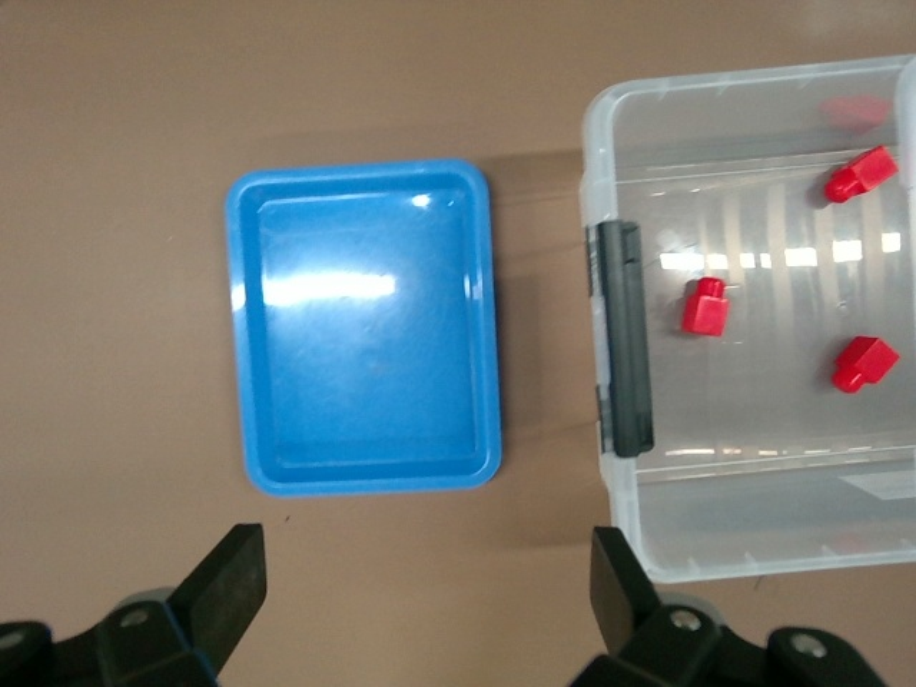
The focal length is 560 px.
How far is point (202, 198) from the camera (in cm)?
59.1
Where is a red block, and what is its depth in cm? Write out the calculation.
Pixel: (866, 358)
Edges: (840, 390), (882, 342)
Size in the image = √((882 - 840)² + (390 - 342)²) = 64 px
True size ≈ 6.1 cm
Depth = focal length · true size / size in the image = 560 · 6.1 / 64 = 53.4 cm
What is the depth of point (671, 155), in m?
0.560
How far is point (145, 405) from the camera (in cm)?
60.1
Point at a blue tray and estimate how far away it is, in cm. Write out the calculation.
Pixel: (361, 265)
Edges: (355, 166), (373, 491)
Size in the image = √((373 - 355)² + (491 - 166)²) = 325 px
True size ≈ 33.5 cm
Depth = focal length · true size / size in the image = 560 · 33.5 / 325 = 57.7 cm
